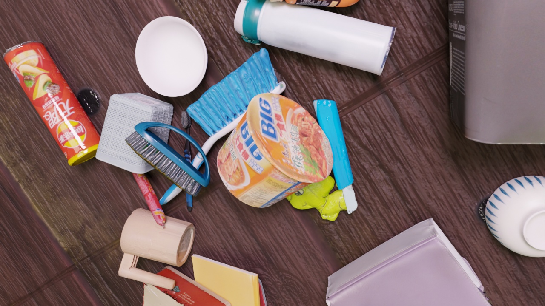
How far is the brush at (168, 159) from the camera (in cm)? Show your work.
Edges: (135, 125), (209, 181)
True size across the view: about 14.4 cm
Size in pixels = sqrt((209 - 135)^2 + (181 - 125)^2) = 93 px
Focal length: about 390 px
Depth = focal length * true size / size in pixels = 390 * 14.4 / 93 = 60.4 cm
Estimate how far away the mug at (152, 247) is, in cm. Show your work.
Edges: (120, 238), (187, 258)
True size across the view: about 12.5 cm
Size in pixels = sqrt((187 - 120)^2 + (258 - 238)^2) = 70 px
Depth = focal length * true size / size in pixels = 390 * 12.5 / 70 = 69.6 cm
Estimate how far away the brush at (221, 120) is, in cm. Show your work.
Edges: (159, 202), (283, 81)
True size across the view: about 28.2 cm
Size in pixels = sqrt((283 - 159)^2 + (202 - 81)^2) = 173 px
Depth = focal length * true size / size in pixels = 390 * 28.2 / 173 = 63.6 cm
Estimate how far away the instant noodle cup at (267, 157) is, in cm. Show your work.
Edges: (218, 173), (318, 124)
True size across the view: about 16.4 cm
Size in pixels = sqrt((318 - 218)^2 + (173 - 124)^2) = 111 px
Depth = focal length * true size / size in pixels = 390 * 16.4 / 111 = 57.6 cm
